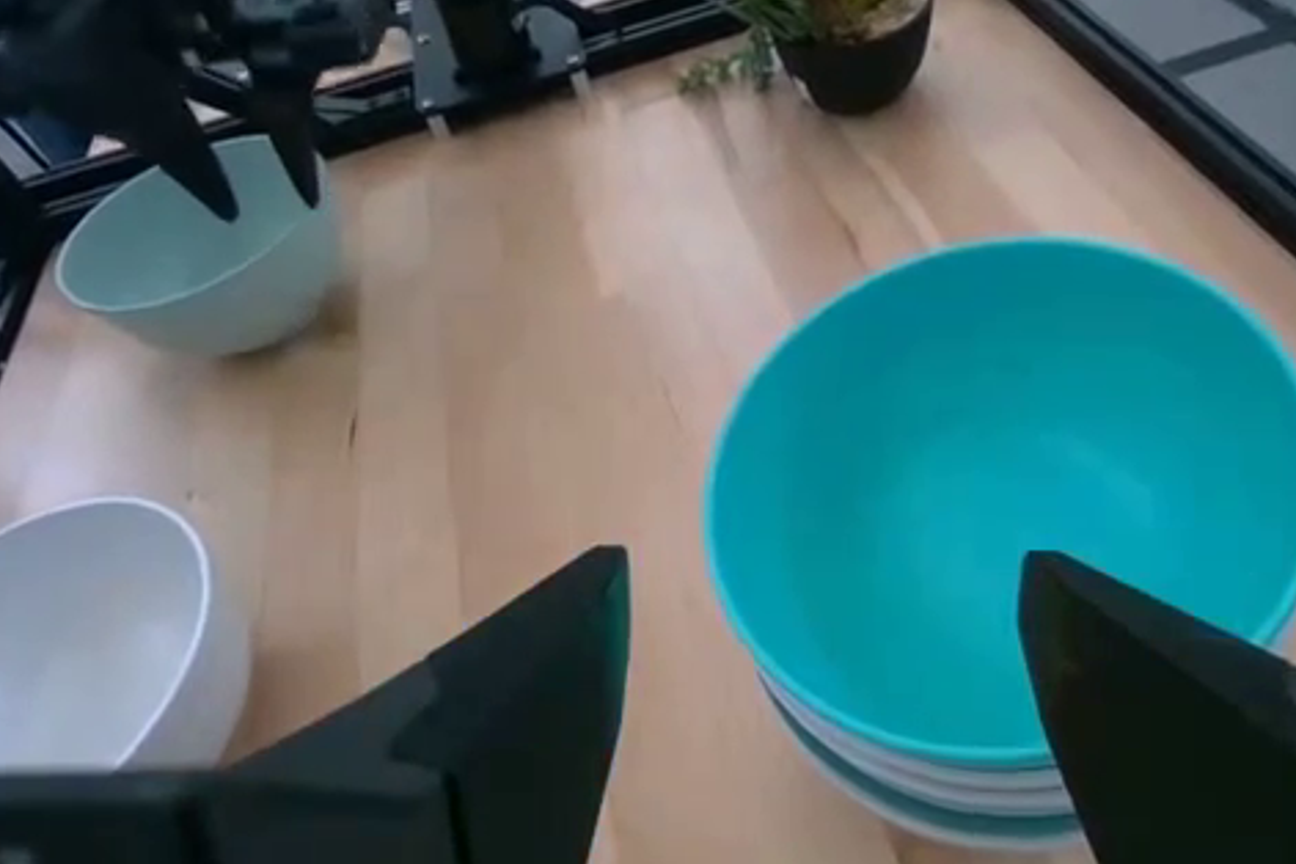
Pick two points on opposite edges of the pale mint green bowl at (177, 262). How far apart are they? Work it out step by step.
Physical size ≈ 14.3 cm
Edges: (78, 307), (333, 211)
Size in the image = sqrt((333 - 78)^2 + (307 - 211)^2) = 272 px
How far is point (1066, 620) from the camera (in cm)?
9.4
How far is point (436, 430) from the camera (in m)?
0.46
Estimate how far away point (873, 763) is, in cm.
20.3
